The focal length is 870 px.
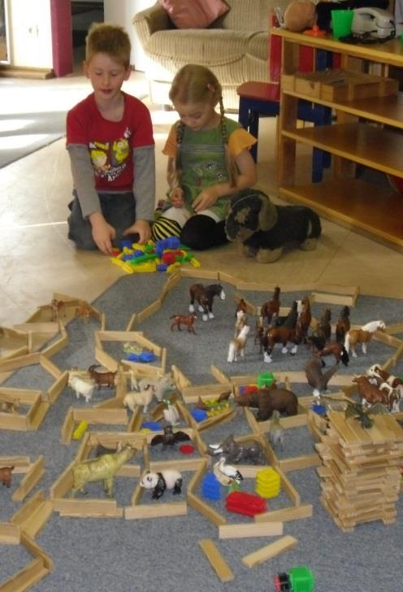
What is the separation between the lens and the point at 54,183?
3.27 m

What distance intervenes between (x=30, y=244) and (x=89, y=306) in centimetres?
60

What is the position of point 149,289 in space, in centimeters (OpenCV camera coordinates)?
(-14, -2, 237)

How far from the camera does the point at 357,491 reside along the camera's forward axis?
141 cm

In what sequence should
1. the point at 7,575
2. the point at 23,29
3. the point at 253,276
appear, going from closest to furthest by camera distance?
the point at 7,575 < the point at 253,276 < the point at 23,29

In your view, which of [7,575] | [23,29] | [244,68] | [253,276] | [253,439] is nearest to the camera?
[7,575]

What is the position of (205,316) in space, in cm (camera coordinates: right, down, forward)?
(1, 5, 218)

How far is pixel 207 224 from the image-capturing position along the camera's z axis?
266 cm

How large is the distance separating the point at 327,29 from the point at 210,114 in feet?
1.95

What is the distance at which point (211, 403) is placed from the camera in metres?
1.78

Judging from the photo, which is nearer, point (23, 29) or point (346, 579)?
point (346, 579)

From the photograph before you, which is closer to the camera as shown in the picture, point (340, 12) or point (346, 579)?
point (346, 579)

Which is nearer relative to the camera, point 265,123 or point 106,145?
point 106,145

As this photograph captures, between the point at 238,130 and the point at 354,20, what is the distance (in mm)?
530

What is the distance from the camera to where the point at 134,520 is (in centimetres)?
145

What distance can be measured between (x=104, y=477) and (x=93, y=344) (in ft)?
1.94

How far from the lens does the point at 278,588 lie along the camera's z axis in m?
1.29

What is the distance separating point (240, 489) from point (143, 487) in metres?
0.17

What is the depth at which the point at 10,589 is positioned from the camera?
1.27 m

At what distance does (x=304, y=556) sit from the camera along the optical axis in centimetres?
137

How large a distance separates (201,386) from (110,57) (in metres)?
1.16

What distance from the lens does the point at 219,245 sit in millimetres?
2705

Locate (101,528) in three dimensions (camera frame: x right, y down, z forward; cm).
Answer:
(-16, 38, 143)
